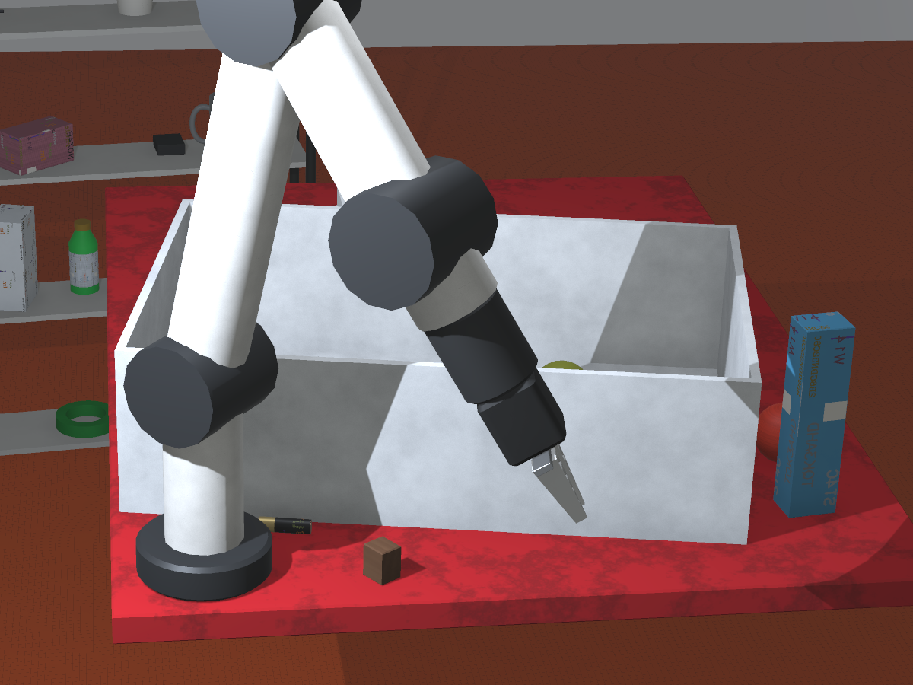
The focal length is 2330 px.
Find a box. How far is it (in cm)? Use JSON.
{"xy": [813, 413], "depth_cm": 222.5}
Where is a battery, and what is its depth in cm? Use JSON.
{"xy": [287, 524], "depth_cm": 220.2}
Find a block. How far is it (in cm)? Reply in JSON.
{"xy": [382, 560], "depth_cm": 211.4}
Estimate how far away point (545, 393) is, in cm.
186.4
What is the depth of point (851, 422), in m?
4.62
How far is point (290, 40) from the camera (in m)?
1.83
